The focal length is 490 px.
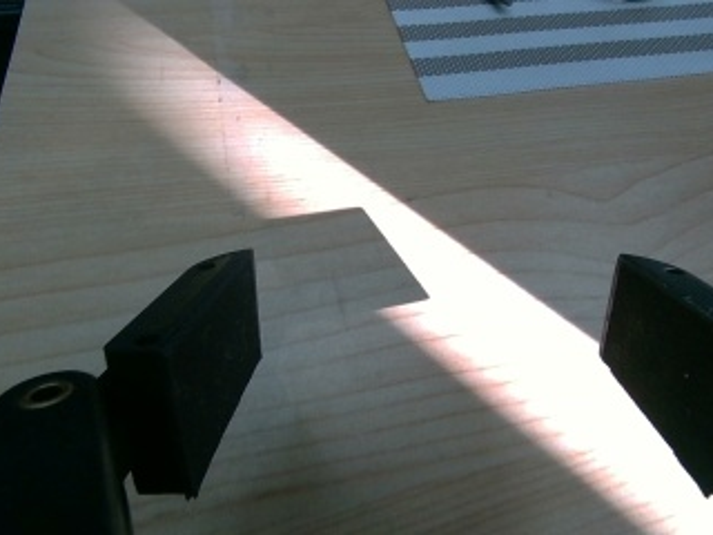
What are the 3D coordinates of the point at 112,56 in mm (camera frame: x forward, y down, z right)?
(196, -83, -96)

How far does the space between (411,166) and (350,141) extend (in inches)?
0.93

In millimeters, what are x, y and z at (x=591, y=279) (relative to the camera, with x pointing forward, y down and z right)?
(144, 4, 72)

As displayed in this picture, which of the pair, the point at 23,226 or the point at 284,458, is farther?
the point at 23,226

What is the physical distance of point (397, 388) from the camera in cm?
12.8

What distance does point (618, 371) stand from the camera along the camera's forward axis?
0.304 feet

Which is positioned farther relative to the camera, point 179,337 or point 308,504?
point 308,504

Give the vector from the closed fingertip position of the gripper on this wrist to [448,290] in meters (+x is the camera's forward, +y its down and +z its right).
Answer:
(0.030, -0.001, 0.011)

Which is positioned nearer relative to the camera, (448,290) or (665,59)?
(448,290)

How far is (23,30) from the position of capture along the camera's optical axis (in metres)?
0.204

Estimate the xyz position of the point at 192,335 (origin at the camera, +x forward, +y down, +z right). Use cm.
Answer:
(7.4, 1.0, -2.4)

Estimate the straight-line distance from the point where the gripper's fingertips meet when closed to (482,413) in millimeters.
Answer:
36

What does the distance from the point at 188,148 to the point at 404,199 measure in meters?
0.077

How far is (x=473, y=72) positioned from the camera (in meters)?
0.192

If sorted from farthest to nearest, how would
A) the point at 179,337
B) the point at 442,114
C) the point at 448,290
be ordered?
the point at 442,114
the point at 448,290
the point at 179,337

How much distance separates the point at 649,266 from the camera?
0.087 meters

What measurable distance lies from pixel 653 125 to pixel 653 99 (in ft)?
0.052

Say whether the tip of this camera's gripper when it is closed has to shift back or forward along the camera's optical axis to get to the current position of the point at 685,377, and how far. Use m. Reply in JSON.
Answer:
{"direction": "back", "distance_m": 0.038}

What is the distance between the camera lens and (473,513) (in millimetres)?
113

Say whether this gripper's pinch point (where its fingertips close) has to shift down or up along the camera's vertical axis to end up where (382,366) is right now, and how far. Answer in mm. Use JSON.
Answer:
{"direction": "down", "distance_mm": 19}

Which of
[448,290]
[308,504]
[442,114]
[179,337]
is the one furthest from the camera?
[442,114]

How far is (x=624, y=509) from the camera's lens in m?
0.112

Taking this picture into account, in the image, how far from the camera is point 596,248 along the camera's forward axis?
0.492ft

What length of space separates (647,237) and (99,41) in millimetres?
220

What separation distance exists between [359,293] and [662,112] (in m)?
0.143

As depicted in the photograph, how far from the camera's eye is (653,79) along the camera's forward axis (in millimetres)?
192

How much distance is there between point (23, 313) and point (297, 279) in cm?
7.6
